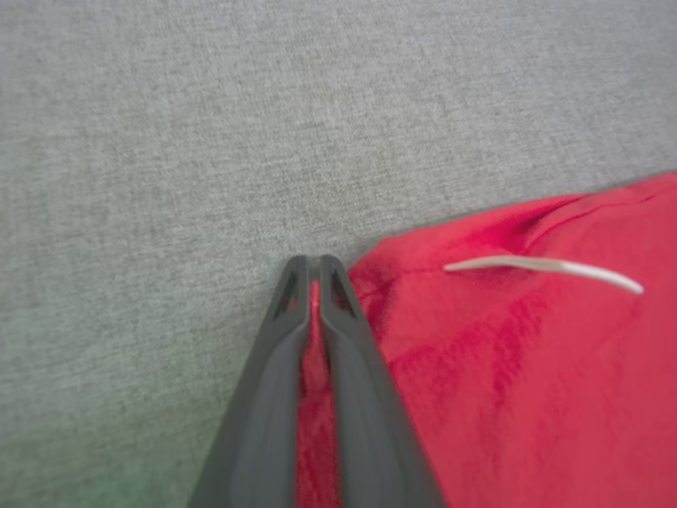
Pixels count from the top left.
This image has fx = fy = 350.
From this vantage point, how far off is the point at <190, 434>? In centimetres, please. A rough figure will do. 9cm
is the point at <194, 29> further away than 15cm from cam no
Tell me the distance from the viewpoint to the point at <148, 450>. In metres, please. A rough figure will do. 0.08m
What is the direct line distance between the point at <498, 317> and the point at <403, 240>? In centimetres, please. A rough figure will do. 4cm
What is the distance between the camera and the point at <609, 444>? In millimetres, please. 103mm
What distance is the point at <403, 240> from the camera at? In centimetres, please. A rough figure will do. 10cm
